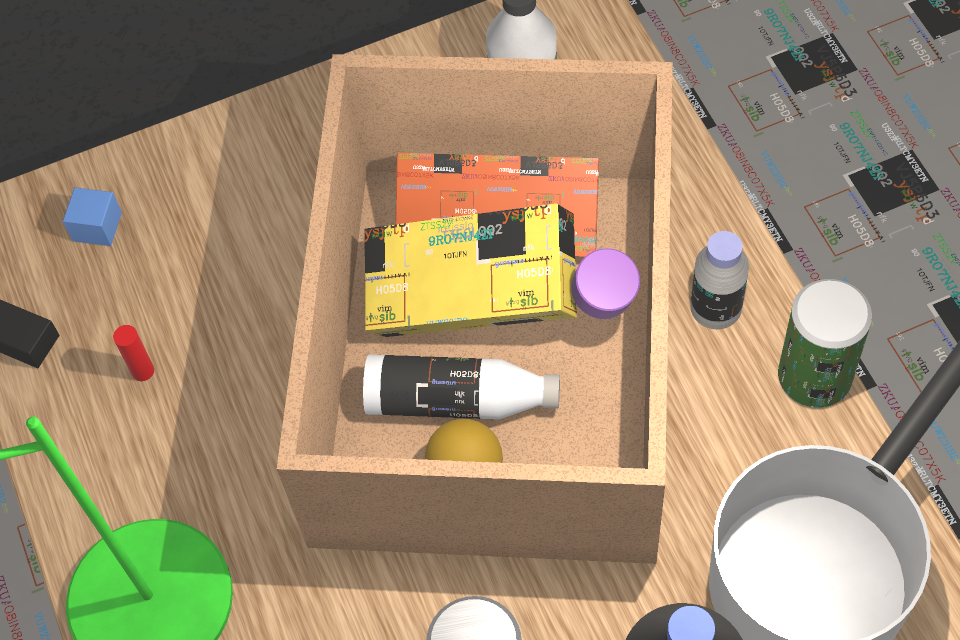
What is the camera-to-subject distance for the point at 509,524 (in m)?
1.390

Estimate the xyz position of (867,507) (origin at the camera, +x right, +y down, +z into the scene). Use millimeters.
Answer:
(327, 158, 1439)

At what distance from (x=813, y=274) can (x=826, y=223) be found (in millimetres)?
86

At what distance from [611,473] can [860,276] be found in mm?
1134

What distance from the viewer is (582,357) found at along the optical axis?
1541 mm

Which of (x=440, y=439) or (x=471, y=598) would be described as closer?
(x=471, y=598)

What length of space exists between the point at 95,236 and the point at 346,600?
438 millimetres

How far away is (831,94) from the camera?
2.489 metres

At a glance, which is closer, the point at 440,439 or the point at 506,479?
the point at 506,479

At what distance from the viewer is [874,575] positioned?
1428mm

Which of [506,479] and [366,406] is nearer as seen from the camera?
[506,479]

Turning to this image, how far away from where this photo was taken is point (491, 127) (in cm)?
157.0

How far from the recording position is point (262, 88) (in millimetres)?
1707

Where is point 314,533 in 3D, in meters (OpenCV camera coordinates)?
(-0.140, 0.180, 1.439)

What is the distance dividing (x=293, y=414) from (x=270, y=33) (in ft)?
2.066

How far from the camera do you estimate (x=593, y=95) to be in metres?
1.516

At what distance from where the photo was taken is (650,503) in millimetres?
1331
